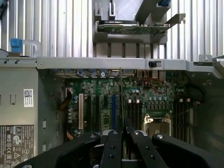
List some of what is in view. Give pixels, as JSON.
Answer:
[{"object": "stick", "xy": [122, 100]}]

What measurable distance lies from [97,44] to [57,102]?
18.7cm

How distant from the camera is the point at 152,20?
1.239 feet

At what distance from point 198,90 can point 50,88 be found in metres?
0.340

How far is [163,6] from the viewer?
1.122 ft

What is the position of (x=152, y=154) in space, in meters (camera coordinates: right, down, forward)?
(0.023, 0.039, 0.078)

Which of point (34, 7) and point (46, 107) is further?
point (34, 7)

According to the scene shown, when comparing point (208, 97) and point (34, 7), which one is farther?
point (34, 7)

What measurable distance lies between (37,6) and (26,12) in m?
0.032

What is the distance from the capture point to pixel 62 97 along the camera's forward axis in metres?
0.333

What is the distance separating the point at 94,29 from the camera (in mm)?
370

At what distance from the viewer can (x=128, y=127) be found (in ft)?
0.421

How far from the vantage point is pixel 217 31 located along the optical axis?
416 mm

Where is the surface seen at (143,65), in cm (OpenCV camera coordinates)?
(4.8, -3.1, 21.0)

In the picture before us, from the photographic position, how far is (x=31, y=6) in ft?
1.182

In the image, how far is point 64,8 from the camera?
0.368 metres

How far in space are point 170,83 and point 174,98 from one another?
4.2cm

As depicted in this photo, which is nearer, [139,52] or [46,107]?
[46,107]
